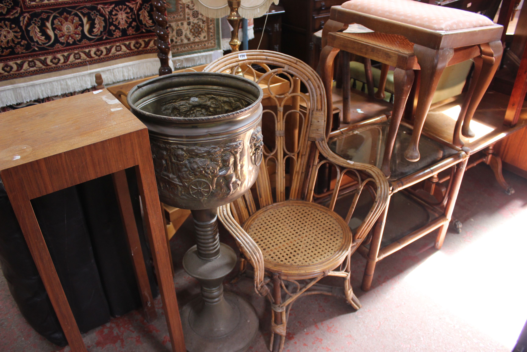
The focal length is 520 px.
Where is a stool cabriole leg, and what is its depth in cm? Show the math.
Pixel: (426, 90)
Endpoints: (410, 161), (434, 50)
Size in pixels = √((434 − 410)² + (161 − 50)²) = 114 px
Actual size ≈ 39.4 cm
Depth = focal length × actual size ÷ size in pixels = 520 × 39.4 ÷ 114 = 179.7 cm
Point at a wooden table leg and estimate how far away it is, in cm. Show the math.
Pixel: (134, 244)
Endpoints: (118, 171), (152, 321)
Size in pixels = √((152 − 118)² + (321 − 171)²) = 154 px
Actual size ≈ 55.1 cm
Depth = focal length × actual size ÷ size in pixels = 520 × 55.1 ÷ 154 = 186.1 cm
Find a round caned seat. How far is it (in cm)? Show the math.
Pixel: (299, 237)
Endpoints: (243, 227), (350, 245)
Size in pixels = √((350 − 243)² + (245 − 227)²) = 109 px
Actual size ≈ 39.8 cm
Depth = focal length × actual size ÷ size in pixels = 520 × 39.8 ÷ 109 = 189.9 cm
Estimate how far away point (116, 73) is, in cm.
233.8
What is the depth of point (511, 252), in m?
2.414
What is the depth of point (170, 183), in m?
1.538
